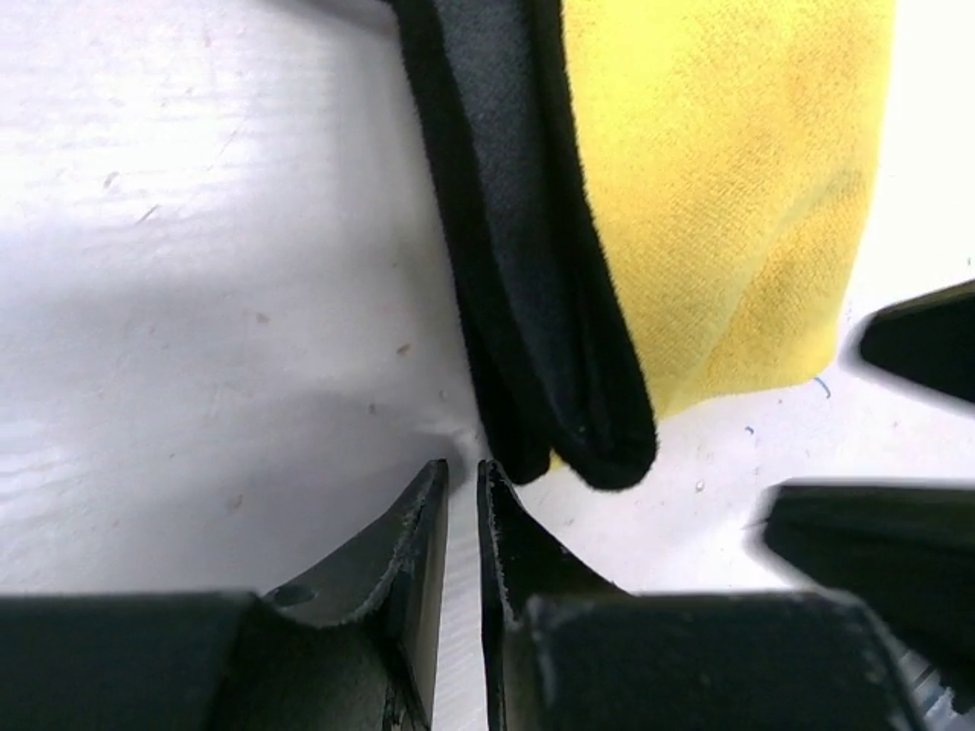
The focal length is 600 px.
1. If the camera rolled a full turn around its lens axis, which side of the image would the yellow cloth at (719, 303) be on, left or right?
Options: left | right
right
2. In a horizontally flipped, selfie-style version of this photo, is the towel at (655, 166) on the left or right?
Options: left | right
left
